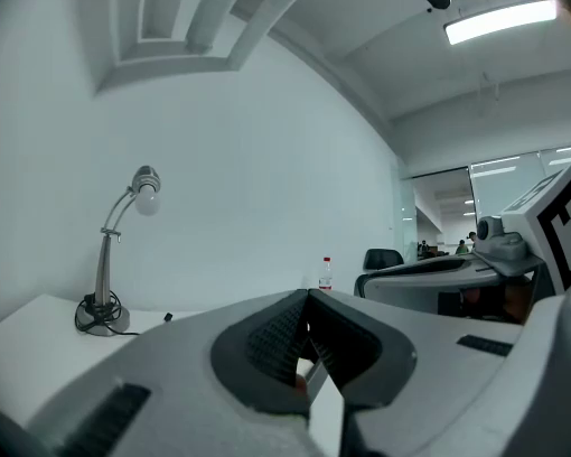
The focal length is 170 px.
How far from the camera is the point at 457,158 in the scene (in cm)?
159.8

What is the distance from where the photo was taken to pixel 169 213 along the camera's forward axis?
1.805ft

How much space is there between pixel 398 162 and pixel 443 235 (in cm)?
477.9

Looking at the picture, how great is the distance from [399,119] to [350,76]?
129.1 centimetres

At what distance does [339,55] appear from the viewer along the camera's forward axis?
4.245 feet

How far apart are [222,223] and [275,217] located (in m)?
0.250

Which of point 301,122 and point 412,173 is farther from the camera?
point 412,173

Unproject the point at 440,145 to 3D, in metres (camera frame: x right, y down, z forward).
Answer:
(2.338, -1.224, 1.741)

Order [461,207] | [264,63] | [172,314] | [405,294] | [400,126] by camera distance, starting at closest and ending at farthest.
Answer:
1. [405,294]
2. [172,314]
3. [264,63]
4. [400,126]
5. [461,207]

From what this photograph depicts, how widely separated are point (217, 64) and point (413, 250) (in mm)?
2752

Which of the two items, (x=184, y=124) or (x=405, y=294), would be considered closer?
(x=405, y=294)

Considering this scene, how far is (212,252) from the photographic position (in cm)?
63.8

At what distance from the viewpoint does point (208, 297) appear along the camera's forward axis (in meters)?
0.625

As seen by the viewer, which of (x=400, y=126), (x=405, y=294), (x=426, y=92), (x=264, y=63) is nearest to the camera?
(x=405, y=294)

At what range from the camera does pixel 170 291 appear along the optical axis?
1.795ft

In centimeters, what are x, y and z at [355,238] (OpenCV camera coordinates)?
(51.4, 7.8, 118.7)

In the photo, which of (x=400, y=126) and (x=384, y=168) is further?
(x=400, y=126)

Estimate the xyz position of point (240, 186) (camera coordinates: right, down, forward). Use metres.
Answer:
(-0.195, -0.175, 0.699)

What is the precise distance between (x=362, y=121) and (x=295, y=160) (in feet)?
3.592

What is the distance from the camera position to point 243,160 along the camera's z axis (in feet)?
2.313

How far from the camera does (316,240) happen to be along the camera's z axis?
0.952 metres

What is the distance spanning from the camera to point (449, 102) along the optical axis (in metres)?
1.497

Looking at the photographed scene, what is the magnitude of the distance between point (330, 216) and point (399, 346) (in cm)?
102.0
